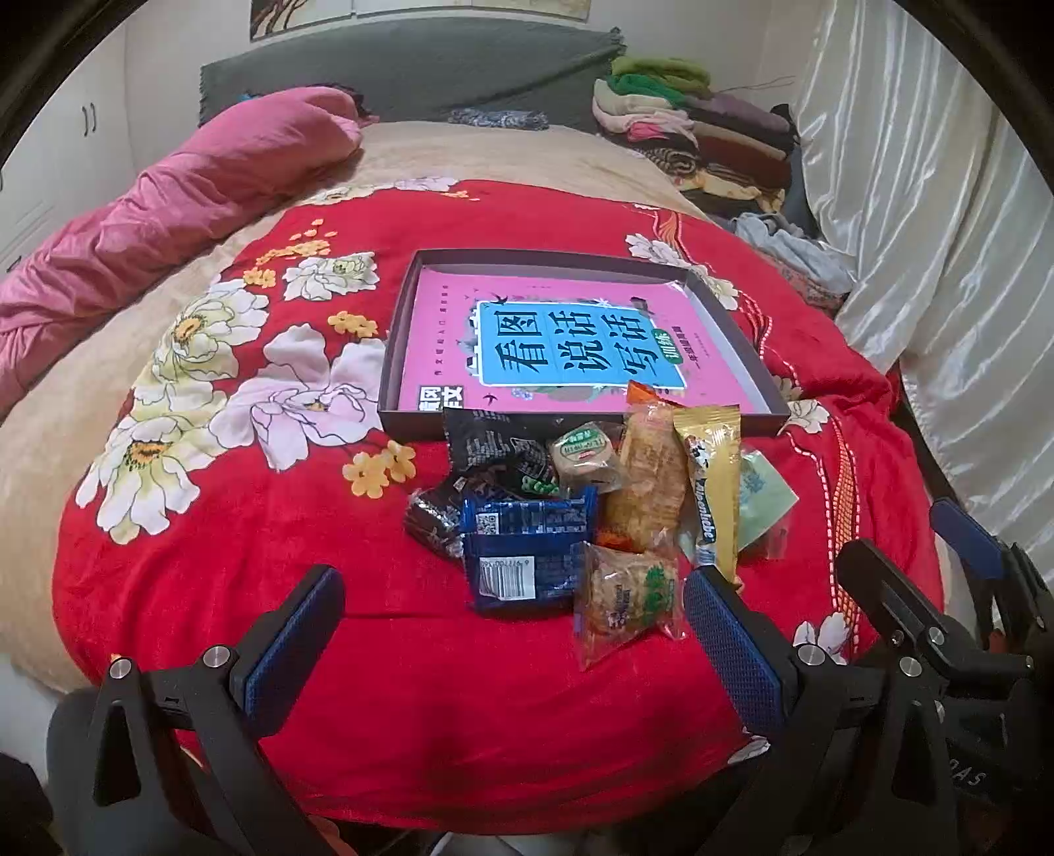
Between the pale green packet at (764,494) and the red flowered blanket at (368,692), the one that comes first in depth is the red flowered blanket.
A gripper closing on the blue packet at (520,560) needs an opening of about 5.6 centimetres.
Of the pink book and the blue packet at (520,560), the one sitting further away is the pink book.
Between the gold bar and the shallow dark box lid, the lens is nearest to the gold bar.
